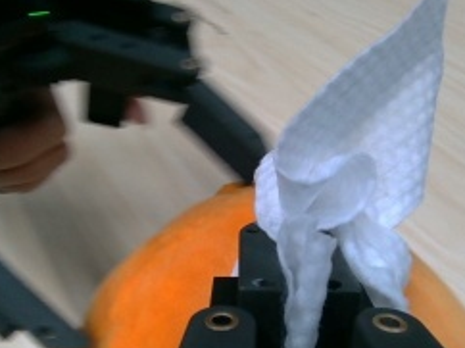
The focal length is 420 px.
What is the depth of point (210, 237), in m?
0.110
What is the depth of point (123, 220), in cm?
24.9
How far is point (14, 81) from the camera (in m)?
0.135
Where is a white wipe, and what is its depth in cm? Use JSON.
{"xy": [342, 170], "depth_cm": 9.2}
